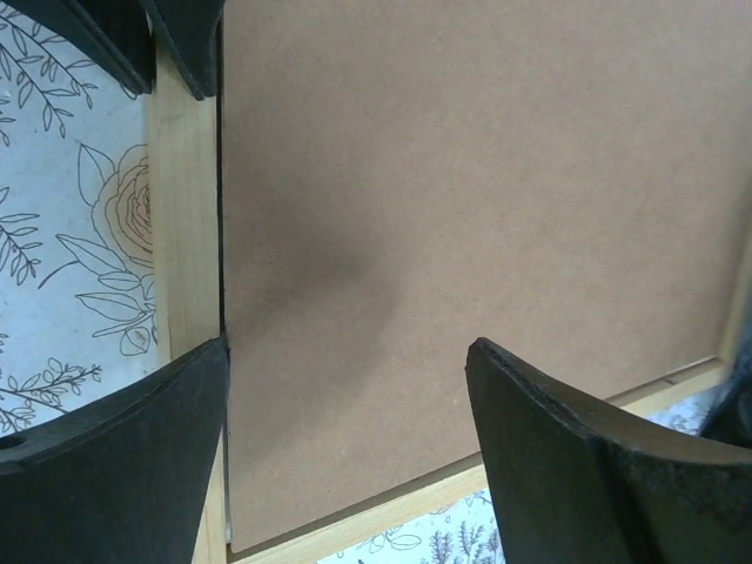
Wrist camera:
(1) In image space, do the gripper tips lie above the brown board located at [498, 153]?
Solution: No.
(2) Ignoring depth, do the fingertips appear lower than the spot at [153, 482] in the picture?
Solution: No.
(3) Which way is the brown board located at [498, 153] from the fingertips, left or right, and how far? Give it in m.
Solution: 0.060 m right.
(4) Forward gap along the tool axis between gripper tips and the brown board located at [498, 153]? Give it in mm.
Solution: 88 mm.
